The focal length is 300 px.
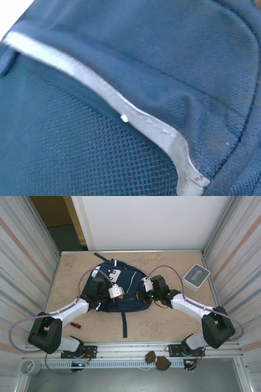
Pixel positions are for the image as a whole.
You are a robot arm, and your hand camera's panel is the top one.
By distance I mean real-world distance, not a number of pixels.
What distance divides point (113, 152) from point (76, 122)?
0.03 meters

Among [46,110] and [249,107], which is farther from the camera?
[46,110]

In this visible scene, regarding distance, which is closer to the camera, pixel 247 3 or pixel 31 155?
pixel 247 3

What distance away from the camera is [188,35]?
0.11m

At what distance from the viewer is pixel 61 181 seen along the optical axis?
0.422ft

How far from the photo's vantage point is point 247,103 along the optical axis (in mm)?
85

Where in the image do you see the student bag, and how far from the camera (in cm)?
(91, 178), 11.6 cm

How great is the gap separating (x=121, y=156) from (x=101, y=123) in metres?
0.02

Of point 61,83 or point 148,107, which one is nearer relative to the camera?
point 148,107

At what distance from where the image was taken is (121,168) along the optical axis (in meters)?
0.11

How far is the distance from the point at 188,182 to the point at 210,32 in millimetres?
51

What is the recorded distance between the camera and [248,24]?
0.313 ft

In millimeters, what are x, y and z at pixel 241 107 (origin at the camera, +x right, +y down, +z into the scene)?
(32, 3, 85)

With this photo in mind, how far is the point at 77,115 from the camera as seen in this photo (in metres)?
0.13

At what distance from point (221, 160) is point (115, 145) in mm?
44

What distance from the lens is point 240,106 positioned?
0.09m

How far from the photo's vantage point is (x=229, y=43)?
0.319ft

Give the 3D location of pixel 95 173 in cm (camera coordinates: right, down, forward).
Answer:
(-1.4, 2.9, 11.6)
